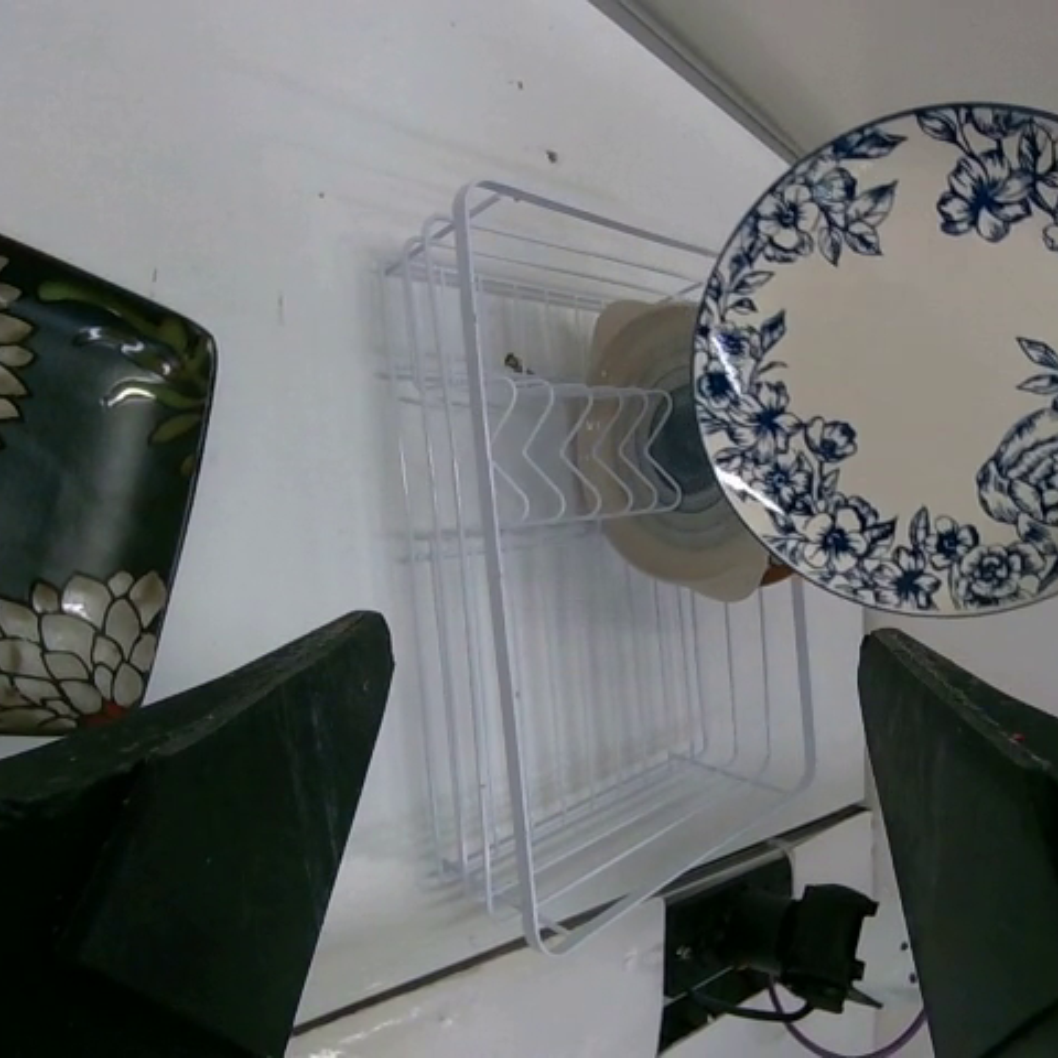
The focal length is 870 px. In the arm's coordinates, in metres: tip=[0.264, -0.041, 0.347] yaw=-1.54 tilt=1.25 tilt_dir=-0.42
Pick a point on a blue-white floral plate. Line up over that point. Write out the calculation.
Blue-white floral plate: pixel (966, 307)
Going straight down, the gripper lands at: (12, 642)
Offset right in the picture ~ 0.244 m
Offset up in the picture ~ 0.145 m
Picture right, in the arm's axes = (cos(yaw), sin(yaw)) = (cos(-1.54), sin(-1.54)) = (0.031, -1.000)
Picture up, in the arm's axes = (-sin(yaw), cos(yaw)) = (1.000, 0.031)
Move = offset right * picture right + offset up * picture up = 0.244 * (0.031, -1.000) + 0.145 * (1.000, 0.031) = (0.153, -0.240) m
Target = tip + move = (0.264, -0.041) + (0.153, -0.240) = (0.417, -0.281) m
Distance to move = sqrt(0.153**2 + (-0.240)**2) = 0.285 m
Lined up already (within 0.02 m)? 0.285 >= 0.02, so no
